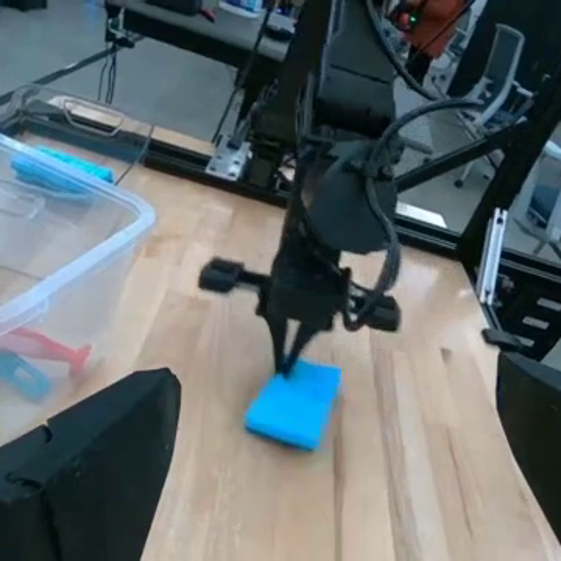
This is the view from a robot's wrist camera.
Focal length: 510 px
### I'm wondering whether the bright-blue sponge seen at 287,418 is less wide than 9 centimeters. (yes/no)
yes

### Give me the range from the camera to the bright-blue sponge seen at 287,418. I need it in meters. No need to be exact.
0.43 meters

